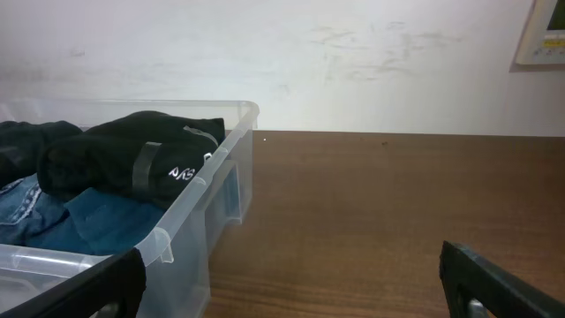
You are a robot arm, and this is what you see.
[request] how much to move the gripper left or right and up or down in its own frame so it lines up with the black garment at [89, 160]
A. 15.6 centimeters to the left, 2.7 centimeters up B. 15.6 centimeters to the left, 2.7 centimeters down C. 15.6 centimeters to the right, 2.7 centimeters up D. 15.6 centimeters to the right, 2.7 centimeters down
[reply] B. 15.6 centimeters to the left, 2.7 centimeters down
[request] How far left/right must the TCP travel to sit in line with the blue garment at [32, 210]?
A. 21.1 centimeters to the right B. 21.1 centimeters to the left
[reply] B. 21.1 centimeters to the left
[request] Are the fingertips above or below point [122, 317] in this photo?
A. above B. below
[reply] A. above
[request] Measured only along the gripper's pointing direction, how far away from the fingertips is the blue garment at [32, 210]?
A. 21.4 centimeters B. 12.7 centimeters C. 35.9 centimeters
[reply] B. 12.7 centimeters
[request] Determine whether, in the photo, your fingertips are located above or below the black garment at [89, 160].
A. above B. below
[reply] B. below
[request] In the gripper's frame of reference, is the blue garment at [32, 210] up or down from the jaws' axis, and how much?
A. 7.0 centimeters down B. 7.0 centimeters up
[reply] A. 7.0 centimeters down
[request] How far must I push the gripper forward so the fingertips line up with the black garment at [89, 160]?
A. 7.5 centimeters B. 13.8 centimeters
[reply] B. 13.8 centimeters
